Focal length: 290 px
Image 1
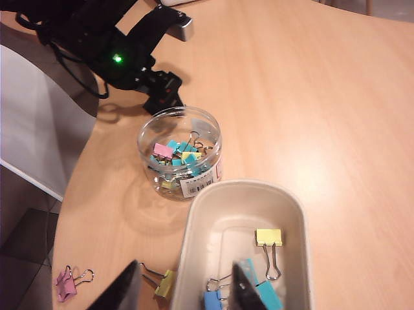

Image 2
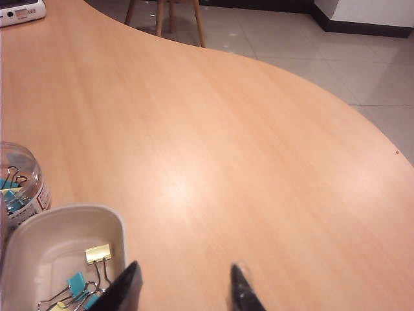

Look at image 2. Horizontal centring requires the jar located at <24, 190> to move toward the right.
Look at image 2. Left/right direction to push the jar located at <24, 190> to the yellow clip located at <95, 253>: right.
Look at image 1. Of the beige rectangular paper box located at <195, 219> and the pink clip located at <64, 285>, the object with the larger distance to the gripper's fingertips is the pink clip.
